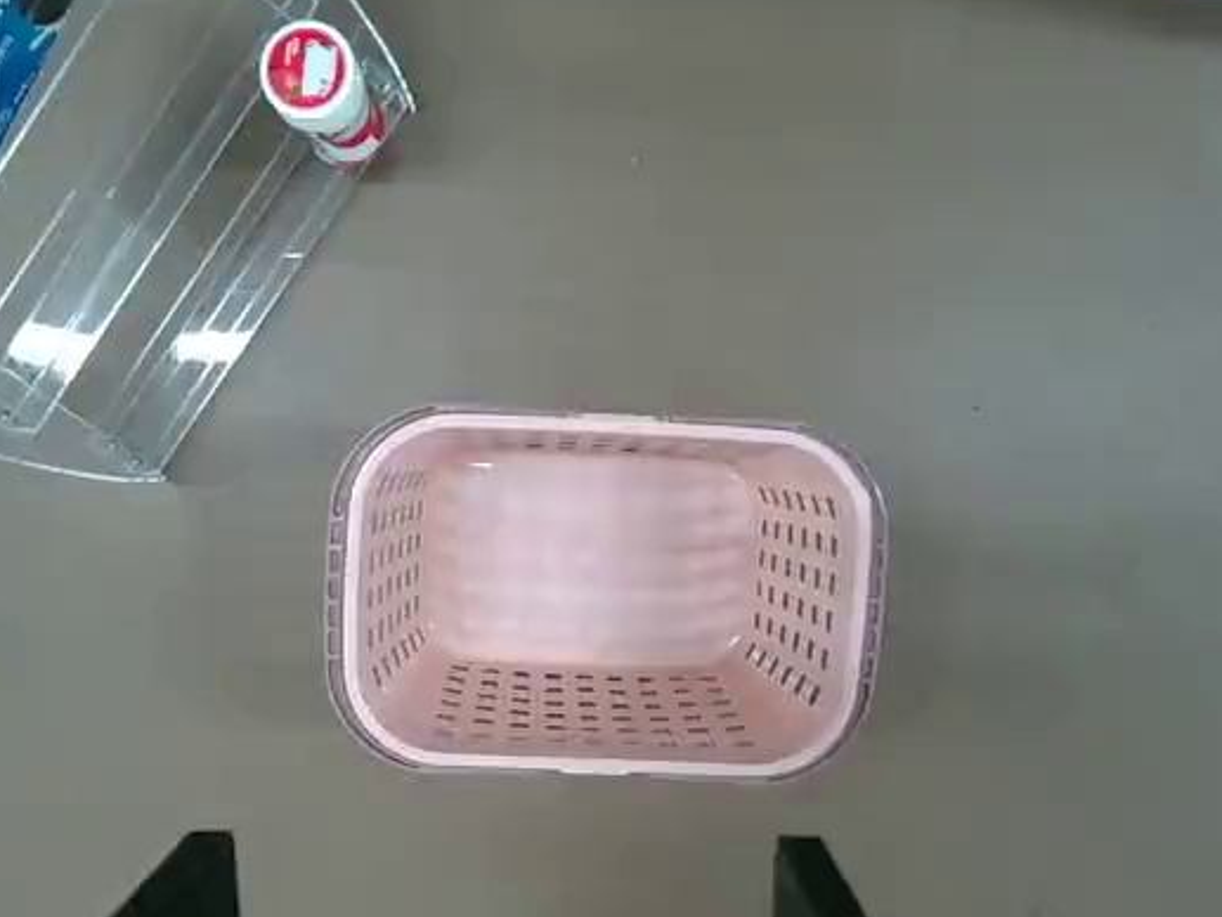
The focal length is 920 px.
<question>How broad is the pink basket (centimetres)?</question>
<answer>Approx. 19.6 centimeters</answer>
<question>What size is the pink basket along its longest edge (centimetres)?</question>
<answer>Approx. 29.9 centimeters</answer>
